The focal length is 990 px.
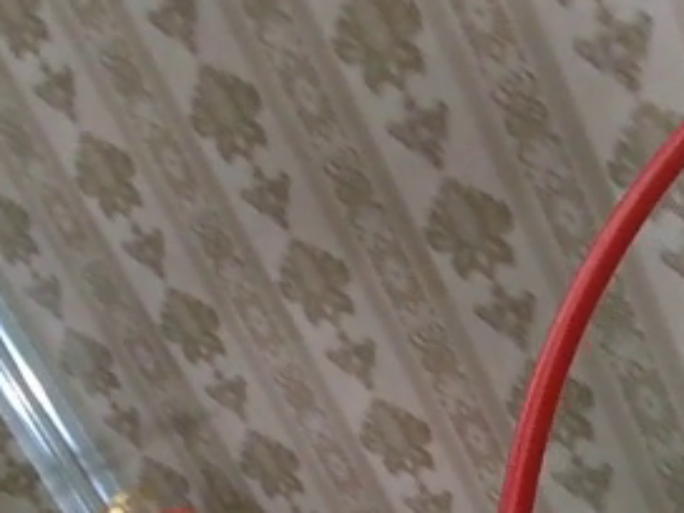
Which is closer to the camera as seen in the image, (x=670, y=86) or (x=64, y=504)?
(x=670, y=86)

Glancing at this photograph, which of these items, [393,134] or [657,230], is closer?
[657,230]

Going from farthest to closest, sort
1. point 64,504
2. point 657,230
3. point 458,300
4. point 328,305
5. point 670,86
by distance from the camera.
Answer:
point 64,504
point 328,305
point 458,300
point 657,230
point 670,86

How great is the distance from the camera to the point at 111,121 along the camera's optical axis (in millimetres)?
780

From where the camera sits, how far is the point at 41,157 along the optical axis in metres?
0.837

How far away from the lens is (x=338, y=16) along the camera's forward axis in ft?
2.090

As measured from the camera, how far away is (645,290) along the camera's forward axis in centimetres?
59.0

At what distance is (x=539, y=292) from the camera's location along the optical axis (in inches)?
24.92

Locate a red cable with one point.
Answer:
(609, 245)

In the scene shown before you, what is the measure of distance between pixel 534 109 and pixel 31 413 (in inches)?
22.84

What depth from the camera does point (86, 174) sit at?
2.680ft

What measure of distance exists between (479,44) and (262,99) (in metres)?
0.171

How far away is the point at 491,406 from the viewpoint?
0.691m

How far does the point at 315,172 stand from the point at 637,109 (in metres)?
0.236

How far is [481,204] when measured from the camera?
63.1 centimetres

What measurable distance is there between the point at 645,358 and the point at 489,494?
18.3cm

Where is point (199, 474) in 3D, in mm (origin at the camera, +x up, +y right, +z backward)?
(-196, -125, -898)

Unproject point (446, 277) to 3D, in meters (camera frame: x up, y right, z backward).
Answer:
(-0.015, 0.072, -0.668)
